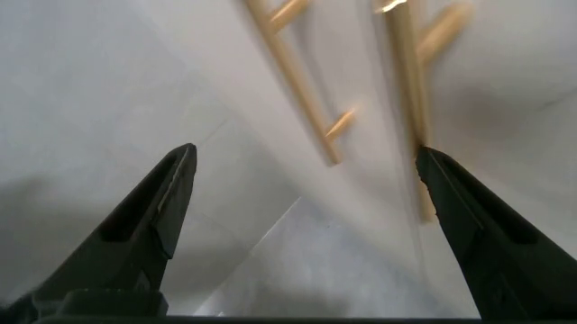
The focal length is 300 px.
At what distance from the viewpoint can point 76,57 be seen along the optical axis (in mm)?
398

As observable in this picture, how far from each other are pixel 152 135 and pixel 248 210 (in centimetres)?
33.0

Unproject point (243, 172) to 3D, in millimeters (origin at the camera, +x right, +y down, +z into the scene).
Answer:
(-102, 27, 697)

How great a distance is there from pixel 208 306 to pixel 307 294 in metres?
0.304

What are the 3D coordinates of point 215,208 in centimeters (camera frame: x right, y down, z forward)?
(-17.0, 11.2, 70.1)

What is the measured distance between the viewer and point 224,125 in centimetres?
59.7

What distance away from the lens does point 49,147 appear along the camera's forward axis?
0.446 m

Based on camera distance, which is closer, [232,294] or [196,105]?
[196,105]

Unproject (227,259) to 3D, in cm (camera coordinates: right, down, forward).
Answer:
(-16.3, 27.1, 81.0)

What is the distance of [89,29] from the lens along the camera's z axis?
39.1 cm

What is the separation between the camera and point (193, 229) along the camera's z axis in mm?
691

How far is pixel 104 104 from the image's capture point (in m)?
0.451

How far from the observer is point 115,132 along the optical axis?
1.589 ft

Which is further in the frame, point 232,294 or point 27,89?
point 232,294

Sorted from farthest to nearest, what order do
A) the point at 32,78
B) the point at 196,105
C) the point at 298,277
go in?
the point at 298,277
the point at 196,105
the point at 32,78

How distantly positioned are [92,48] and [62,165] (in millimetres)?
197

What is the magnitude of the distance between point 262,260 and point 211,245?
16.3 cm

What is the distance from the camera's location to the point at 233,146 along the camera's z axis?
0.641 metres

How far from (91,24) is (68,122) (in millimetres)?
149

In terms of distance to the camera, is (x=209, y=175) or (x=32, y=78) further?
(x=209, y=175)

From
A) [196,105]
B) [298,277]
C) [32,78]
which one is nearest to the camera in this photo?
[32,78]

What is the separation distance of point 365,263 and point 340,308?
11.8 cm

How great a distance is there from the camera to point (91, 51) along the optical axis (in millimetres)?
404
